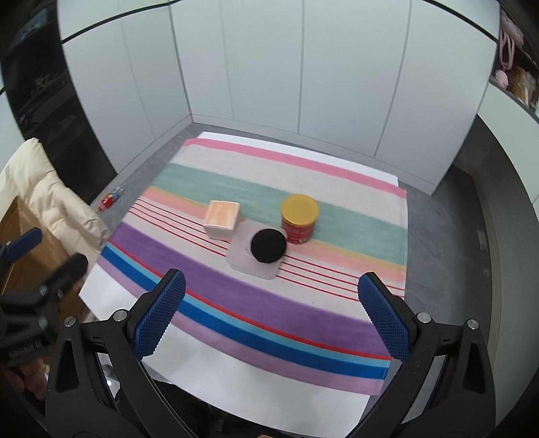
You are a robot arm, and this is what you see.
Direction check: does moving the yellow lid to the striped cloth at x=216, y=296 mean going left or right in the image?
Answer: left
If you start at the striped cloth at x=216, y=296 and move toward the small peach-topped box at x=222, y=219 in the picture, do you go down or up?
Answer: up
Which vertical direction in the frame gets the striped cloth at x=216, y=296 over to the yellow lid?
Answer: up
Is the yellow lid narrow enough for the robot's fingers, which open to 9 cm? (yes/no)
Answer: yes
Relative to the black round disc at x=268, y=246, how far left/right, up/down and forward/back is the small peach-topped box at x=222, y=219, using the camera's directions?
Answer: left by 7.1 cm, up by 3.8 cm, forward by 1.9 cm
